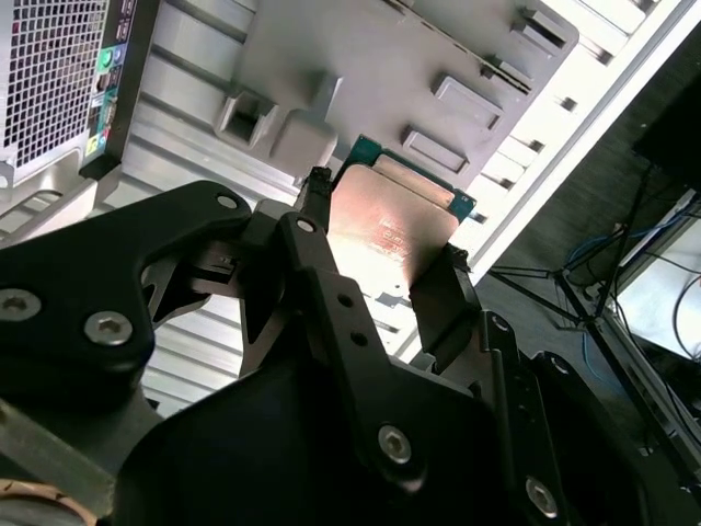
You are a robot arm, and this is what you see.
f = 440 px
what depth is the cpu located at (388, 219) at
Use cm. 14.3 centimetres
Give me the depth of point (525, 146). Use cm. 37.0 centimetres
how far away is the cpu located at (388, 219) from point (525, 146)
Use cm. 27.9 centimetres
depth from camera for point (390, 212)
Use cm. 14.1 centimetres
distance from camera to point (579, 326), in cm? 109.9 centimetres
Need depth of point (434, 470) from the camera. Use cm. 6.8 centimetres
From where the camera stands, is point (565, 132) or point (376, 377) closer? point (376, 377)
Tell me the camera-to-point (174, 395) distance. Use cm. 56.4 centimetres
